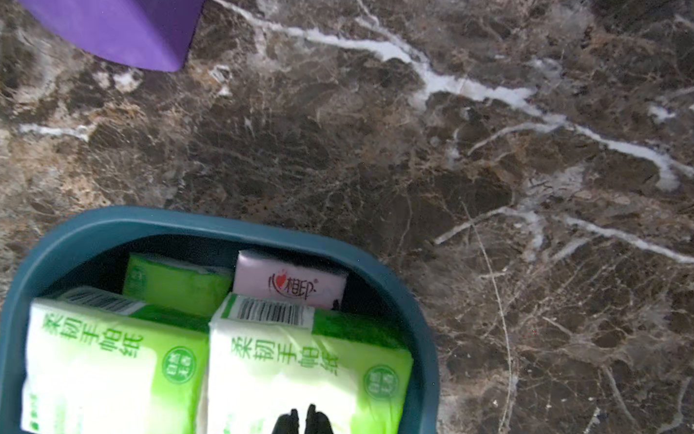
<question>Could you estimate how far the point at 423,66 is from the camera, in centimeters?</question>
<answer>19.3 cm</answer>
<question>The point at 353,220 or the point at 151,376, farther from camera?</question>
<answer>the point at 353,220</answer>
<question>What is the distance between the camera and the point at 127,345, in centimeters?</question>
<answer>10.8 cm</answer>
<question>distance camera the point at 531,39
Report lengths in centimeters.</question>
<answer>19.9 cm</answer>
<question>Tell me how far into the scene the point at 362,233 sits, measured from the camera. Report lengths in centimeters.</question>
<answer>18.5 cm</answer>
